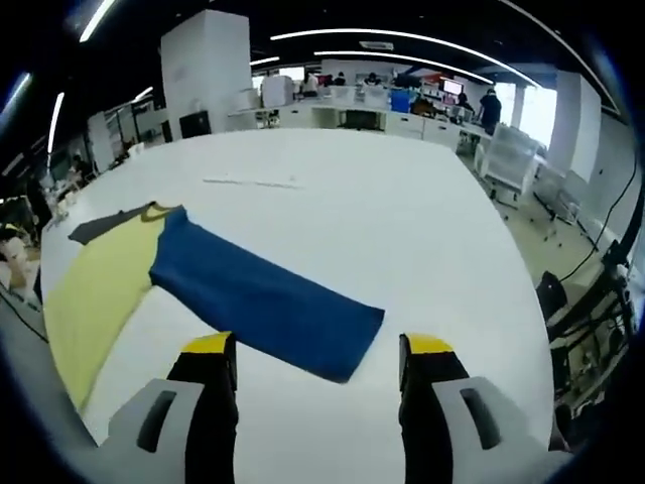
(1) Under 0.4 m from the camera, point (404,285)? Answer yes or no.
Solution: yes
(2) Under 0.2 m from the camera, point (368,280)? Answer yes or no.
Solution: no
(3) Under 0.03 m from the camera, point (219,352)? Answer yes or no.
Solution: no
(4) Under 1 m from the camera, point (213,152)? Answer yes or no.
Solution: yes
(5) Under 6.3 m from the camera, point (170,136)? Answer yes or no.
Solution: yes
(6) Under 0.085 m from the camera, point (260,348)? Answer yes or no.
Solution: no
